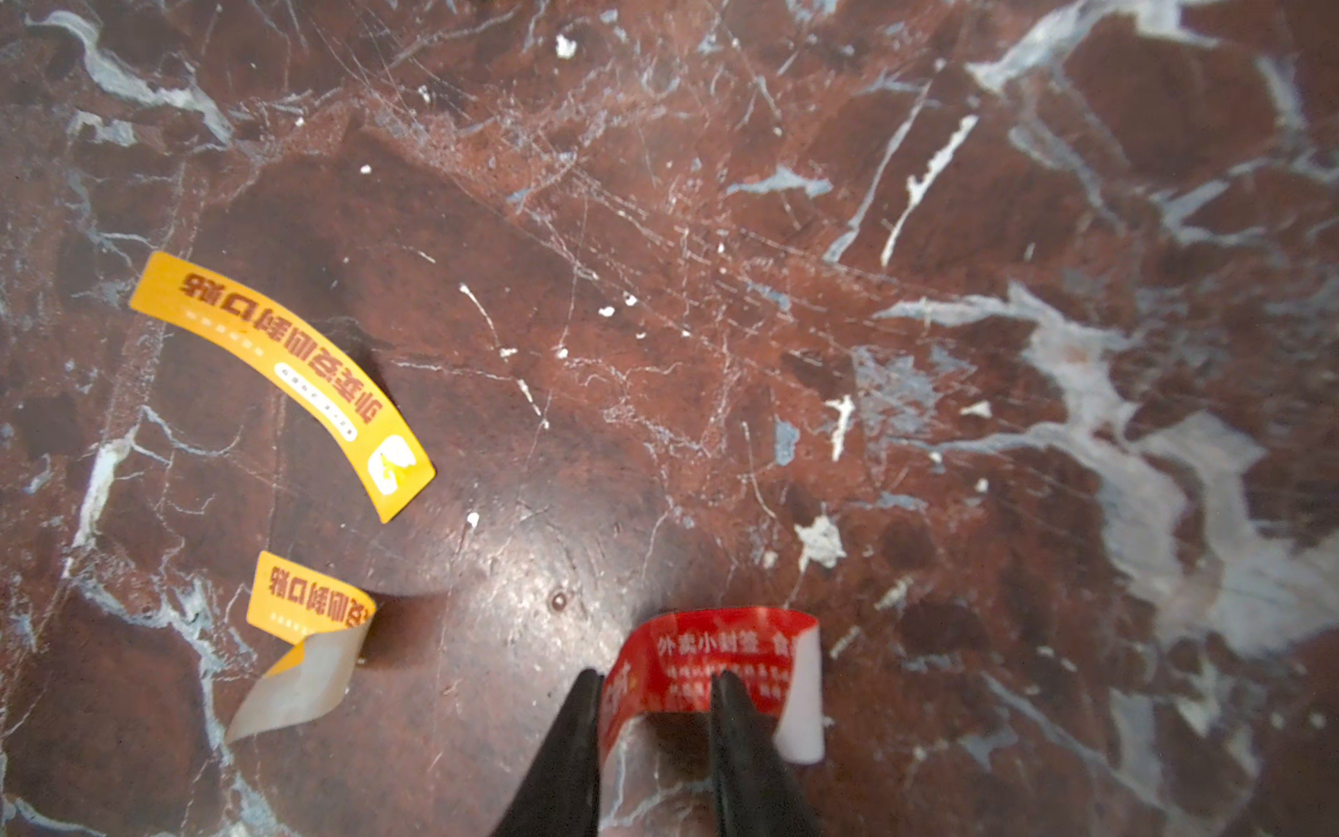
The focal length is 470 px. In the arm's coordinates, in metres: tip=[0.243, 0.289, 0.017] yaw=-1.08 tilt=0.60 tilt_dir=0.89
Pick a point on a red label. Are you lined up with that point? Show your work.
Red label: at (716, 646)
Where the gripper would land if lowered vertically: (666, 674)
Error right in the picture: about 0.010 m
Error up in the picture: about 0.006 m
Picture right, in the arm's axes = (cos(yaw), sin(yaw)) = (cos(-1.08), sin(-1.08)) = (0.471, -0.882)
Picture up, in the arm's axes = (-sin(yaw), cos(yaw)) = (0.882, 0.471)
Move = error right * picture right + error up * picture up = 0.010 * (0.471, -0.882) + 0.006 * (0.882, 0.471) = (0.010, -0.006) m
New position = tip + move = (0.243, 0.289) + (0.010, -0.006) = (0.253, 0.283) m
Length of the move = sqrt(0.010^2 + (-0.006)^2) = 0.012 m
Lined up (within 0.02 m)? 0.012 < 0.02, so yes
